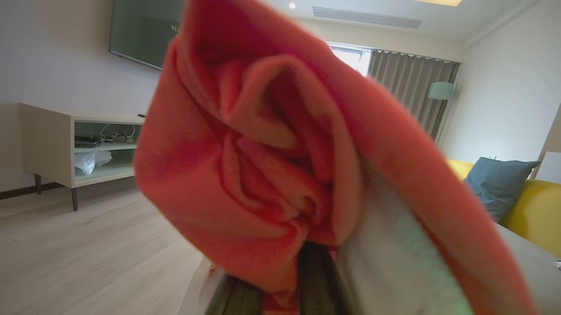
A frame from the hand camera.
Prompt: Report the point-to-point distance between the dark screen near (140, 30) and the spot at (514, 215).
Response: 8.5 feet

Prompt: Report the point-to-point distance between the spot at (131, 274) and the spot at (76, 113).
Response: 2.7 feet

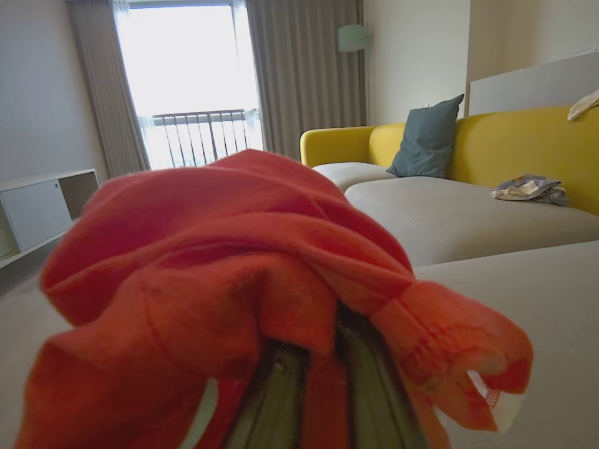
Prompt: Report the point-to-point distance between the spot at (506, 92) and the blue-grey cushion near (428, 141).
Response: 1.5 feet

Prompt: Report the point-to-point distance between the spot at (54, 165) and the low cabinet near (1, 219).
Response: 3.9 feet

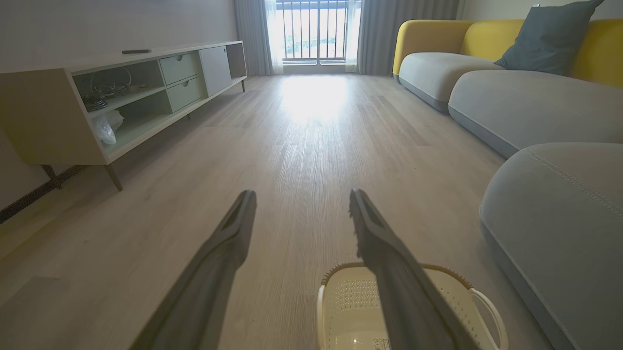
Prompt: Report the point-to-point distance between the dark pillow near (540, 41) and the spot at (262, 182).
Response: 6.0 feet

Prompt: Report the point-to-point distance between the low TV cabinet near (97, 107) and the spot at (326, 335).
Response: 3.7 feet

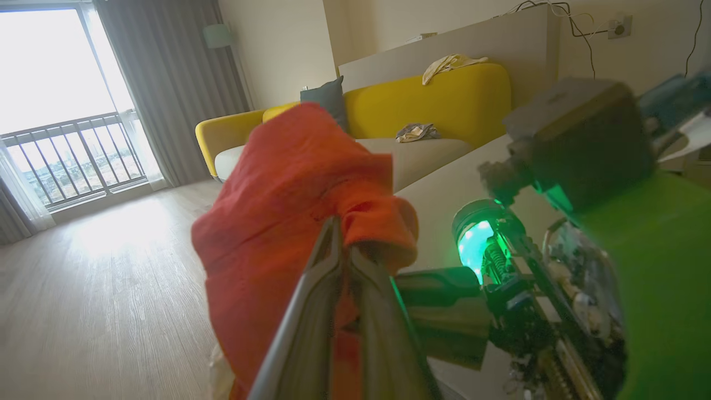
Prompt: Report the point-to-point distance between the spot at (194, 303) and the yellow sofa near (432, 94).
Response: 4.7 feet

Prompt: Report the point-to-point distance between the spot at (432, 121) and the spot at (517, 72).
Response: 1.5 feet

